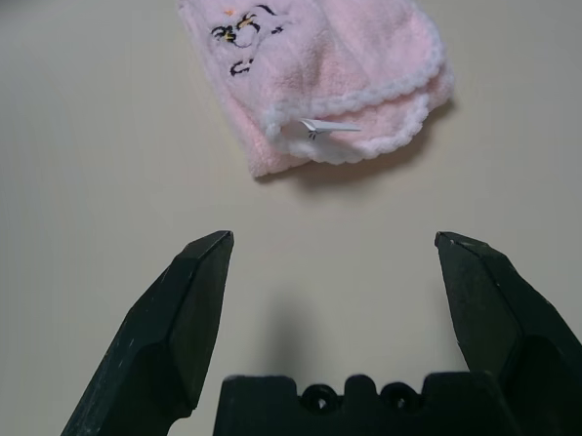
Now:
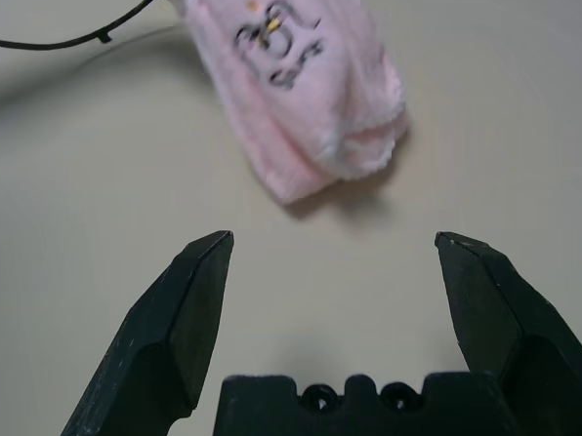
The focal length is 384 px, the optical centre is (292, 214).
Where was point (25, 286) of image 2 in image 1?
[31, 173]
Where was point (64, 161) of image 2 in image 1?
[68, 53]
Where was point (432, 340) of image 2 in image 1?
hidden
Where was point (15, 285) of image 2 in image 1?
[21, 172]
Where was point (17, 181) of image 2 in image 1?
[20, 72]
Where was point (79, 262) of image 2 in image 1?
[83, 152]
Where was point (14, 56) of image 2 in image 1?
out of view
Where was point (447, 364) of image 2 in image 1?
hidden
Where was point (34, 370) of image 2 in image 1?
[41, 250]
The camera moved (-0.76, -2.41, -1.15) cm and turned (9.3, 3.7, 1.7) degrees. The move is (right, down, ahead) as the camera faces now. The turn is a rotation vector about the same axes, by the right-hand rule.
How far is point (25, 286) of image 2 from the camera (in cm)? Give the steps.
Match in image 1: (31, 173)
Lens distortion: small
Corrected for the turn = (31, 173) rotated by (-9.3, -3.7, -1.7) degrees = (-6, 244)
Shift in y = 244 − 286 = -42 px
Pixels from centre = 244 − 214 = 30 px
Depth = (focal length × move down − pixels from centre × move ahead) / shift = (384 × (-2.41) − 30 × (-1.15)) / (-42) = (-925.44 − (-34.5)) / (-42) = -890.94 / (-42) = 21.2 cm
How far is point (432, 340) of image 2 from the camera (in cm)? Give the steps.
Match in image 1: hidden, so can't triangulate
Depth by eye ≈ 18.9 cm
